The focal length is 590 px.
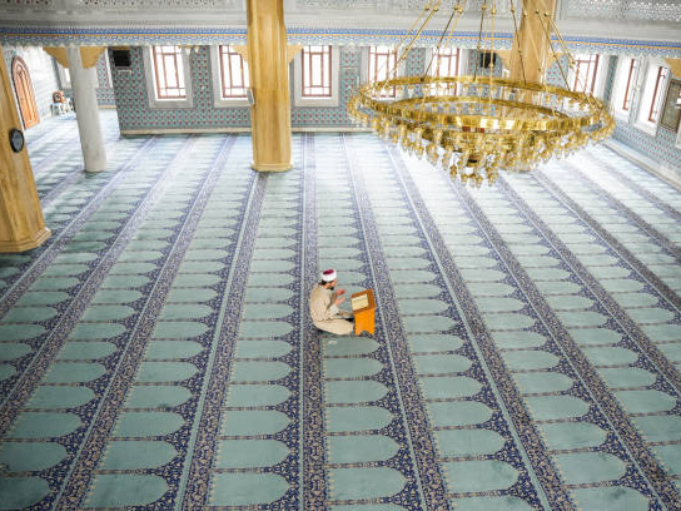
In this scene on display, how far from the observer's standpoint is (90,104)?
8957 mm

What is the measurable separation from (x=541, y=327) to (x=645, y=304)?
1.19m

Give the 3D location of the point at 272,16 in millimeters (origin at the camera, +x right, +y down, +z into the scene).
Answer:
(-979, -3426, 8430)

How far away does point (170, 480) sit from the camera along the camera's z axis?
358cm

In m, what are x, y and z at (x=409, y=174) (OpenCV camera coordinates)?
(1.11, -1.29, 9.33)

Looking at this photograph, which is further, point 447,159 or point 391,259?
point 391,259

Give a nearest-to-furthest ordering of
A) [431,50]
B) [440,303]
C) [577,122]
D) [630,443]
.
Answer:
[577,122], [630,443], [440,303], [431,50]

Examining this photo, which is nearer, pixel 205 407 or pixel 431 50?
pixel 205 407

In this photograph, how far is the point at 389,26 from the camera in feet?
27.5

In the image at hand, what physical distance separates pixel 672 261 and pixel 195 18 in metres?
6.87

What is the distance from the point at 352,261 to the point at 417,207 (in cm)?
199

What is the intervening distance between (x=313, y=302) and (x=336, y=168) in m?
5.11

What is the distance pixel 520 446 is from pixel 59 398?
3.26 meters

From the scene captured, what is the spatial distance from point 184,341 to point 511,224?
172 inches

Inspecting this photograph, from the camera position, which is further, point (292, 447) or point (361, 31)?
point (361, 31)

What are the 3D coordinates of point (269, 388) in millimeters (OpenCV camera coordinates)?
(-528, 997, 4387)

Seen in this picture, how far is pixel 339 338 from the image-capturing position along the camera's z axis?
5005 mm

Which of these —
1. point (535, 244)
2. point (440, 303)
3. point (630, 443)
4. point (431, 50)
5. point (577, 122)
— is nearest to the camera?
point (577, 122)

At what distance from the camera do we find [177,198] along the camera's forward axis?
8246 millimetres

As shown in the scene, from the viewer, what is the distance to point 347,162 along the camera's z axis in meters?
10.0

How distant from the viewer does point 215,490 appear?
3496 millimetres

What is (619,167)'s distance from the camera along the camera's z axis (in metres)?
9.86

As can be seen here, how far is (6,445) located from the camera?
12.6ft
